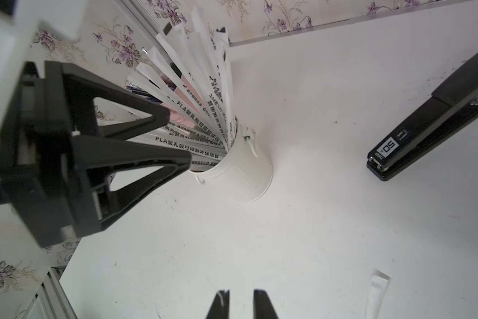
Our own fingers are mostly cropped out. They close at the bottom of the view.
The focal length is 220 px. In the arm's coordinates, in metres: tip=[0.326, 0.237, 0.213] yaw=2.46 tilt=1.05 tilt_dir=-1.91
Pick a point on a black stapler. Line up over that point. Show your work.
Black stapler: pixel (469, 93)
Spot straight below the gripper: (327, 305)
Offset right in the picture ≈ 0.174 m
Offset up in the picture ≈ 0.171 m
Picture right, in the arm's axes = (cos(yaw), sin(yaw)) = (cos(2.46), sin(2.46)) = (-0.777, 0.630)
Picture up, in the arm's axes = (-sin(yaw), cos(yaw)) = (-0.630, -0.777)
Move = offset right × picture right + offset up × picture up = 0.174 × (-0.777, 0.630) + 0.171 × (-0.630, -0.777) = (-0.243, -0.023) m
Target = tip + move = (0.326, 0.237) + (-0.243, -0.023) = (0.083, 0.214) m
Length of the move = √((-0.243)² + (-0.023)²) = 0.244 m
Lined up before the move (within 0.02 m)? 0.244 ≥ 0.02, so no
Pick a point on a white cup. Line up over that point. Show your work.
White cup: pixel (241, 176)
Spot straight below the gripper: (327, 305)
Offset right in the picture ≈ -0.069 m
Offset up in the picture ≈ 0.139 m
Picture right, in the arm's axes = (cos(yaw), sin(yaw)) = (cos(2.46), sin(2.46)) = (-0.777, 0.630)
Picture up, in the arm's axes = (-sin(yaw), cos(yaw)) = (-0.630, -0.777)
Move = offset right × picture right + offset up × picture up = -0.069 × (-0.777, 0.630) + 0.139 × (-0.630, -0.777) = (-0.034, -0.151) m
Target = tip + move = (0.326, 0.237) + (-0.034, -0.151) = (0.292, 0.086) m
Length of the move = √((-0.034)² + (-0.151)²) = 0.155 m
Lined up before the move (within 0.02 m)? 0.155 ≥ 0.02, so no
